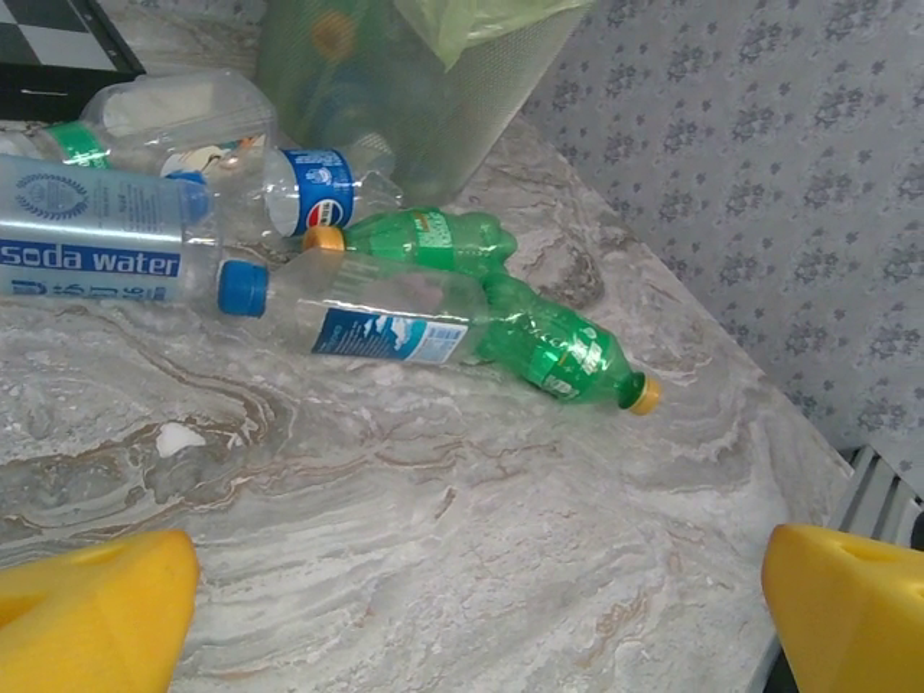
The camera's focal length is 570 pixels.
Always grabbing the rightmost remaining item in view, which of the green bottle near (566,354) or the blue-capped bottle near (84,231) gets picked second? The blue-capped bottle.
Would the blue-capped bottle near (84,231) lead if the blue-capped bottle near (84,231) and the green bottle near (566,354) got reeled in toward the camera together? Yes.
Split the photo with one vertical cut so the green bottle near (566,354) and the blue-capped bottle near (84,231) land in different parts: is the blue-capped bottle near (84,231) in the right or left part? Left.
